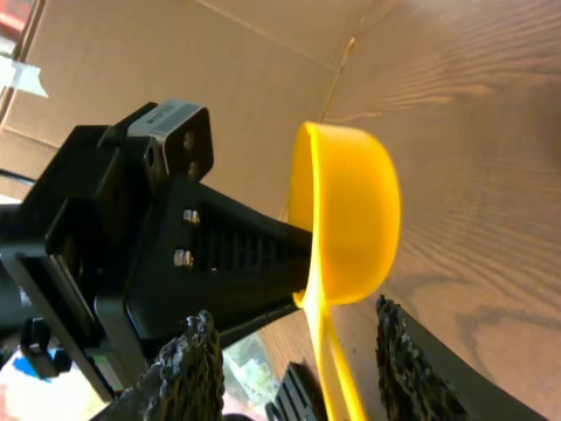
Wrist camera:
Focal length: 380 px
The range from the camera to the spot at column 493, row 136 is fourteen inches.
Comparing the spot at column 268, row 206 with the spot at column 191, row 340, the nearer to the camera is the spot at column 191, row 340.
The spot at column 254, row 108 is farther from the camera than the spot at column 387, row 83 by eight inches.
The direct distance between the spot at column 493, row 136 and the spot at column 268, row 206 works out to twenty-two inches.
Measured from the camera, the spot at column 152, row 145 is five inches away.
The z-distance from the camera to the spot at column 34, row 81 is twenty-eight inches.
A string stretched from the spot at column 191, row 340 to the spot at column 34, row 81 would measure thirty-three inches.
